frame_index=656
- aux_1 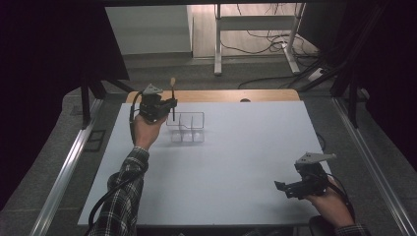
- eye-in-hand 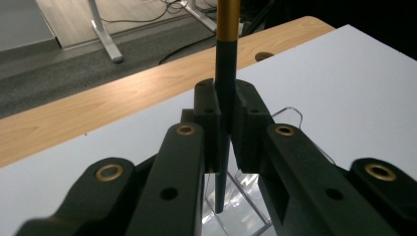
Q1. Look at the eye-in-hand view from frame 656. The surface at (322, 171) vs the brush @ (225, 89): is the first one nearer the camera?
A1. yes

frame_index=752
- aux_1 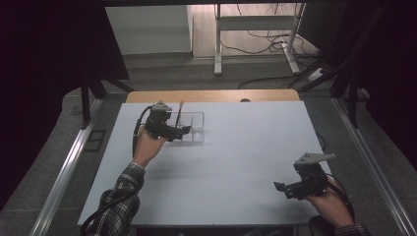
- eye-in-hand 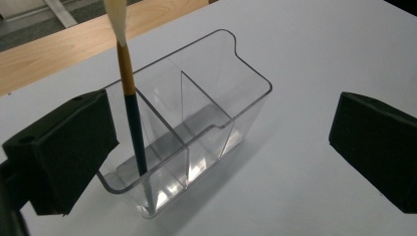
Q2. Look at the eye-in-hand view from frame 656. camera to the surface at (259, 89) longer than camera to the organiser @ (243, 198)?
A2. yes

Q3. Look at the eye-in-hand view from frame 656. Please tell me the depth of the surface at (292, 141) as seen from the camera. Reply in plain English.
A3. It's 74 mm away.

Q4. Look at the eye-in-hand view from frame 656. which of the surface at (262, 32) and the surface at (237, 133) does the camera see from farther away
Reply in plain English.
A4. The surface at (262, 32) lies farther out.

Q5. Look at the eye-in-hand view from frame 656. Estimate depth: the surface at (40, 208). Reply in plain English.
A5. Around 217 mm.

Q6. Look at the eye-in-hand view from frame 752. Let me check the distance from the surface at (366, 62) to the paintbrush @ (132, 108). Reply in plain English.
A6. Best guess: 347 mm.

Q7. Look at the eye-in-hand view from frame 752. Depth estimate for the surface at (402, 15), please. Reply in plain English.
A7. Estimated at 402 mm.

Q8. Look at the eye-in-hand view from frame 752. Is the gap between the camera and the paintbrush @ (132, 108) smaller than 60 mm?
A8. no

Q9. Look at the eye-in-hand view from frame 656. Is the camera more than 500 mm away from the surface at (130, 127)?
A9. no

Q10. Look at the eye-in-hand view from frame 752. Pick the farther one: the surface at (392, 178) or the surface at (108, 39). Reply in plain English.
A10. The surface at (108, 39) lies farther out.

